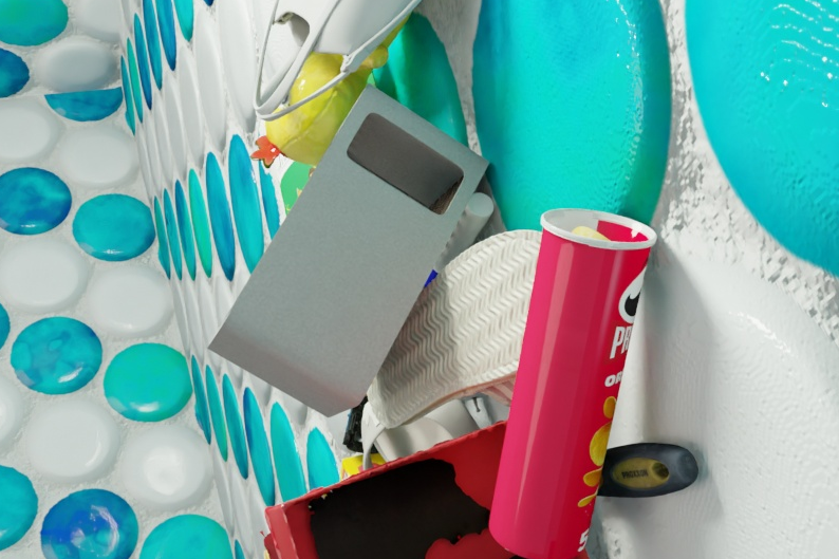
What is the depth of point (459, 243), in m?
0.832
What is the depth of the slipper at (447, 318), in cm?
76.3
